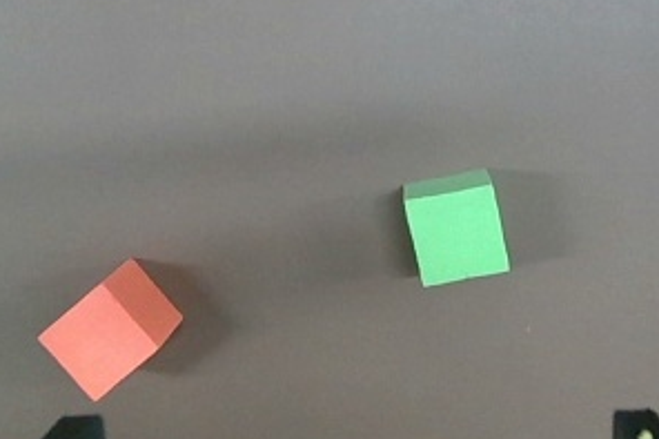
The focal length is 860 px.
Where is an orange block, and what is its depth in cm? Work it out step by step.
Position in the image: (119, 324)
Edges: (84, 296), (141, 362)
Span in the image = √((141 − 84)² + (362 − 296)²) = 87 px
Physical span ≈ 5.8 cm
Depth = focal length × physical span ÷ span in the image = 860 × 5.8 ÷ 87 = 57.3 cm
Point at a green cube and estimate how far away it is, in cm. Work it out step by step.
Position in the image: (455, 228)
Edges: (412, 237), (500, 219)
Span in the image = √((500 − 412)² + (237 − 219)²) = 90 px
Physical span ≈ 5.8 cm
Depth = focal length × physical span ÷ span in the image = 860 × 5.8 ÷ 90 = 55.4 cm
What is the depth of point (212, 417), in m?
0.645
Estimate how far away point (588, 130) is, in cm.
61.2
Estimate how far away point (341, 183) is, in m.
0.621
